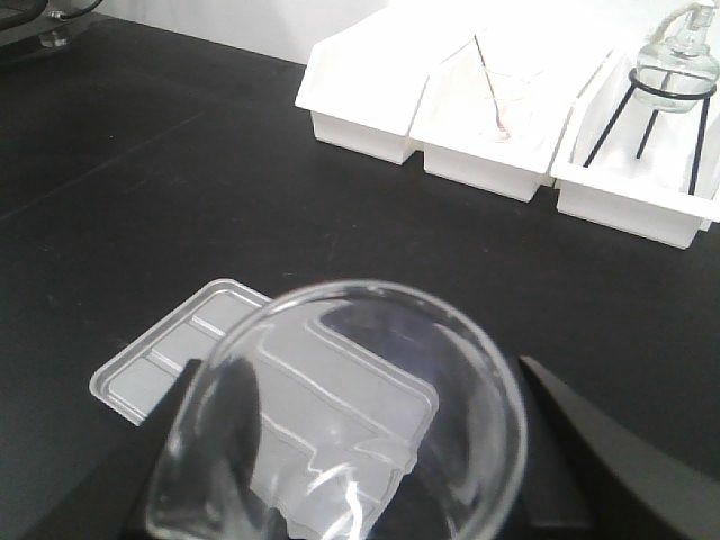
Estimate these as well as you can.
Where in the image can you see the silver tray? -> 159,367
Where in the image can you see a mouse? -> Not visible.
